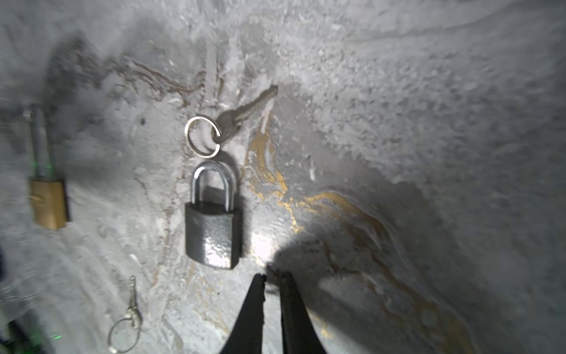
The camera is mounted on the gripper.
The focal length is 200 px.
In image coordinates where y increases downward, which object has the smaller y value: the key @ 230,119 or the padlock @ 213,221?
The key.
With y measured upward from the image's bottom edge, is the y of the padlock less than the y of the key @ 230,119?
Yes.
